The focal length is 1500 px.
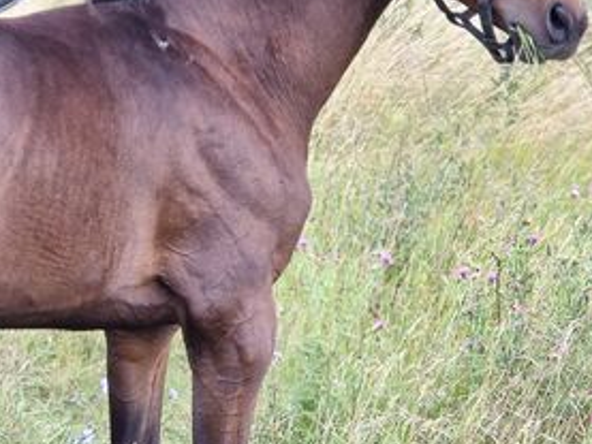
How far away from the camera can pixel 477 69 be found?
27.4 feet

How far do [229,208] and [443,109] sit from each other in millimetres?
4503

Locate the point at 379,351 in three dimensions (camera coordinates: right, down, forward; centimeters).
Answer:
(29, 45, 530)

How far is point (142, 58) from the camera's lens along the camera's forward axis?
11.2 ft

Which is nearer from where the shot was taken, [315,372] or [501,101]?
[315,372]

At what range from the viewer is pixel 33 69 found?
124 inches

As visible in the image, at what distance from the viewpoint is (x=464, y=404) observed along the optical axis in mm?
4671

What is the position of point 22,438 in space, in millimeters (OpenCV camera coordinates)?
(-912, 726, 4967)

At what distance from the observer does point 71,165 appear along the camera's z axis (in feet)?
10.4

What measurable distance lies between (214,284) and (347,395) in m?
1.68

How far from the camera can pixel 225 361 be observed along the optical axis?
3401 mm

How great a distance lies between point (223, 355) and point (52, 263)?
47cm

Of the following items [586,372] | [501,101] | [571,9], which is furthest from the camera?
[501,101]

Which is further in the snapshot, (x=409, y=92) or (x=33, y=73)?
(x=409, y=92)

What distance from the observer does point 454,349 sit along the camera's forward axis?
5056 mm

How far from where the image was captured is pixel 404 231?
238 inches

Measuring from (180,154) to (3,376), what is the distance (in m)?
2.40

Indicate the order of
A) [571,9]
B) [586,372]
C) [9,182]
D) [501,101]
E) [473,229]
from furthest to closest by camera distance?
[501,101] > [473,229] > [586,372] > [571,9] > [9,182]

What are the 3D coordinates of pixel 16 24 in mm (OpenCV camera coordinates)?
(-618, -438, 3292)

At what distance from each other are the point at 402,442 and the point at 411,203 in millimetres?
1796

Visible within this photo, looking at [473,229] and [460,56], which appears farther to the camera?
[460,56]

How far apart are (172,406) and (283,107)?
6.83 feet

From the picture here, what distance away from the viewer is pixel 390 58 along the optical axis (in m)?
8.36
